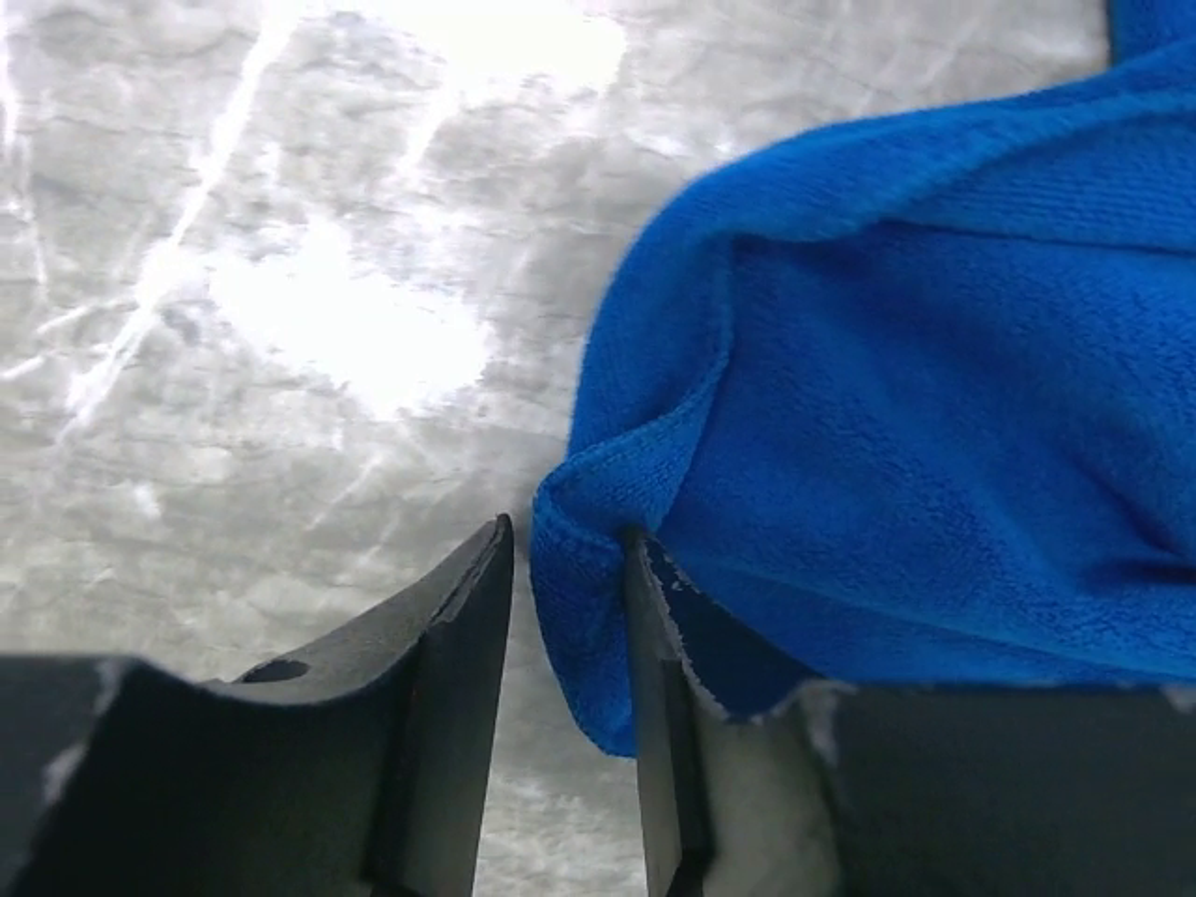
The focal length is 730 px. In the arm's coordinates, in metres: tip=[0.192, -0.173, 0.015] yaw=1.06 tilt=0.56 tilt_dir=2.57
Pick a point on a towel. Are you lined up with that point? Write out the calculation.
Towel: pixel (897, 374)
Going straight down, the gripper lands at: (566, 539)
Offset right in the picture ≈ 0.062 m
Offset up in the picture ≈ 0.035 m
Picture right, in the arm's axes = (cos(yaw), sin(yaw)) = (cos(1.06), sin(1.06)) = (0.489, 0.872)
Picture up, in the arm's axes = (-sin(yaw), cos(yaw)) = (-0.872, 0.489)
Move = offset right × picture right + offset up × picture up = 0.062 × (0.489, 0.872) + 0.035 × (-0.872, 0.489) = (0.000, 0.071) m
Goal = tip + move = (0.192, -0.173) + (0.000, 0.071) = (0.192, -0.102) m
Distance to move = √(0.000² + 0.071²) = 0.071 m
Lined up (within 0.02 m)? 0.071 ≥ 0.02, so no
